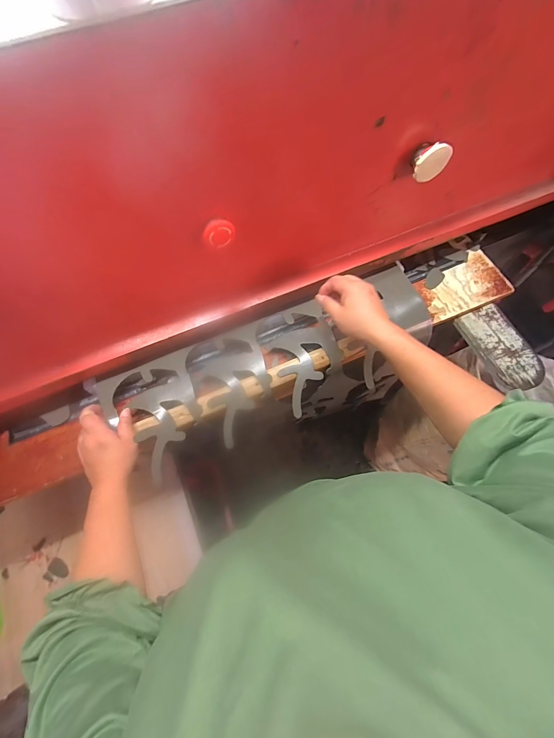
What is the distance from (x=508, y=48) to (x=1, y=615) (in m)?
1.23

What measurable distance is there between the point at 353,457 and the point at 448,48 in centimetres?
130.4

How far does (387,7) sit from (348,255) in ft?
0.96

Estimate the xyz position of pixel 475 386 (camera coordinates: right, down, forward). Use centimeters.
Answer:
(23.3, 2.1, 38.0)

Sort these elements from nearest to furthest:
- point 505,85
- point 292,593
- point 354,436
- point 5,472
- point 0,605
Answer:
point 292,593, point 505,85, point 5,472, point 0,605, point 354,436

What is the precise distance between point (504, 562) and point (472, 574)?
0.074 feet

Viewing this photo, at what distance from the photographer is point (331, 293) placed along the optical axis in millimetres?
486

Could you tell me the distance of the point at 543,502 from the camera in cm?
25.9

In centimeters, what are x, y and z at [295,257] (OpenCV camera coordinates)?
(3.1, -18.2, 53.0)

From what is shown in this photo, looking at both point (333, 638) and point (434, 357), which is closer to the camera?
point (333, 638)

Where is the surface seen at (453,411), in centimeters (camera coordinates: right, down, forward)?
(21.3, 5.1, 39.1)

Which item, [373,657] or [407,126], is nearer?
[373,657]

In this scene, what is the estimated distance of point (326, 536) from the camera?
26.5 cm

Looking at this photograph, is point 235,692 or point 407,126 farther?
point 407,126

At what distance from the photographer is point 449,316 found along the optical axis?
599mm

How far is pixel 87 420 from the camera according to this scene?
1.545ft

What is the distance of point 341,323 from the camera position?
454 mm

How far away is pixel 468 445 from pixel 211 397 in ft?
1.20

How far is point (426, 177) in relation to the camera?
1.419 feet

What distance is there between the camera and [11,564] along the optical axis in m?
0.70

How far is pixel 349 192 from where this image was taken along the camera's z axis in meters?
0.46

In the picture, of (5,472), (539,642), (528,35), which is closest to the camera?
(539,642)

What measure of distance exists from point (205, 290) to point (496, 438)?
1.443 ft
